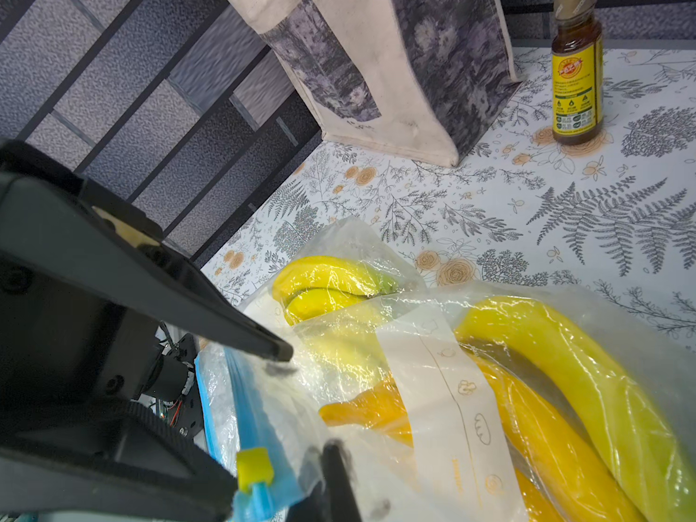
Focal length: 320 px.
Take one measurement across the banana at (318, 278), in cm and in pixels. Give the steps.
Actual size ≈ 13.0 cm
Endpoints: (273, 283), (380, 272)
Size in the image = sqrt((380 - 273)^2 + (283 - 272)^2) = 108 px
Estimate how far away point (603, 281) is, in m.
0.277
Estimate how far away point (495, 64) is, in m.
0.427
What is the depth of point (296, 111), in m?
0.706
